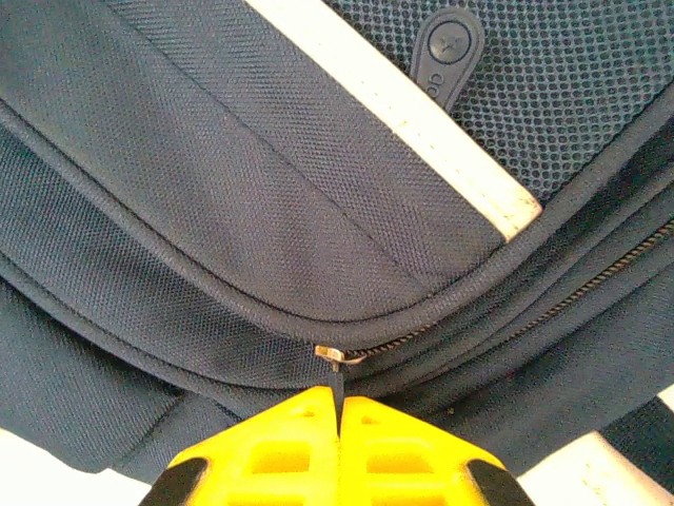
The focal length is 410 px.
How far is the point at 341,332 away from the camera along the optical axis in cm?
9.1

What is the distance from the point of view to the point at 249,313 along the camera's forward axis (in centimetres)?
9.3

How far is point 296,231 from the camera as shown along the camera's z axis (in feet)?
0.29

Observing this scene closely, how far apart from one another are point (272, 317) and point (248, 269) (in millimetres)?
12

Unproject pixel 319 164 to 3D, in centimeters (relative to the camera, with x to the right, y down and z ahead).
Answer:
(-0.4, -1.8, 8.5)

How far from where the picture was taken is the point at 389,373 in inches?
3.92

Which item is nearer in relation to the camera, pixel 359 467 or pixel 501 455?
pixel 359 467

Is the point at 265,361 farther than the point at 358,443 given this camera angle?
Yes

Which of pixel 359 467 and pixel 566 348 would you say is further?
pixel 566 348

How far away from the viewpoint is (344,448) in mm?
67

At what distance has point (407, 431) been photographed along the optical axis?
72 mm

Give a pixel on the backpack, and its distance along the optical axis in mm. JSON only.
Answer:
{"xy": [262, 211], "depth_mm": 88}

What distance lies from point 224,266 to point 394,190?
0.04 m

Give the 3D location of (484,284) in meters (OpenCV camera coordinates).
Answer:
(0.030, 0.006, 0.084)

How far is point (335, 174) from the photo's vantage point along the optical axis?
8.5 centimetres

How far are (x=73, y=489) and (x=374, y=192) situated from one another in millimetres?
151

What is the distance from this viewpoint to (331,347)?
0.306 ft

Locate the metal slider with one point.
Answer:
[338,353]

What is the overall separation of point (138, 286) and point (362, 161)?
0.206 feet
